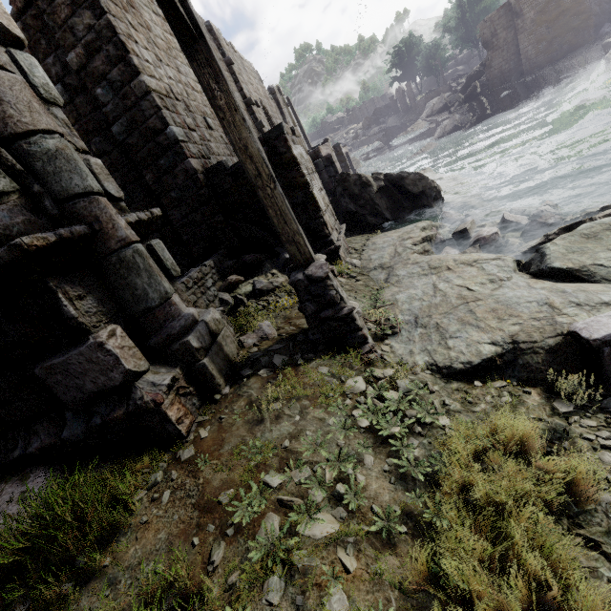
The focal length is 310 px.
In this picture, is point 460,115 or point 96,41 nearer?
point 96,41

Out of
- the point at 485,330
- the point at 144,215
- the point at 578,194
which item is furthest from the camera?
the point at 578,194

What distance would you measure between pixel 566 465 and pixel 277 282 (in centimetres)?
529

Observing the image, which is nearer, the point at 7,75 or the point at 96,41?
the point at 7,75

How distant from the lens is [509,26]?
102ft

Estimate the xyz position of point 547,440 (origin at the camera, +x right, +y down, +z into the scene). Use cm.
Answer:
(212, 118, 268)

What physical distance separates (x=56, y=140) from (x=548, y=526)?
17.5 feet

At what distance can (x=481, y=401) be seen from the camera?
3234 millimetres

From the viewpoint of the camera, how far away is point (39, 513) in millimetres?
2725

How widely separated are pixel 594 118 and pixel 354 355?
21.4 m

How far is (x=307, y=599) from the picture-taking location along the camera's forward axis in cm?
191

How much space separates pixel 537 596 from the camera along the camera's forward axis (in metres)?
1.81

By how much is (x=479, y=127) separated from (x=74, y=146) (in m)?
35.4

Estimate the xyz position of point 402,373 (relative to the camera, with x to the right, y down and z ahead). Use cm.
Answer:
(113, 80, 356)

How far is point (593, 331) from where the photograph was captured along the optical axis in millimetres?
2990

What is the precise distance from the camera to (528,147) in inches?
684

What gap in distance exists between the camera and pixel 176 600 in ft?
6.58

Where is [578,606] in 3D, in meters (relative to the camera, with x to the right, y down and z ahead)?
(1.56, 1.72, 1.75)

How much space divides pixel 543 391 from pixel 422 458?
1635mm

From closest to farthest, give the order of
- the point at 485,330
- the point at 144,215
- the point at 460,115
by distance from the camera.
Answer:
the point at 485,330 → the point at 144,215 → the point at 460,115

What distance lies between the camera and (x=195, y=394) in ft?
12.0

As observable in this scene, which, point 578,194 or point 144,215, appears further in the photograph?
point 578,194

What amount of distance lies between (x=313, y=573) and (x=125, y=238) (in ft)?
11.9
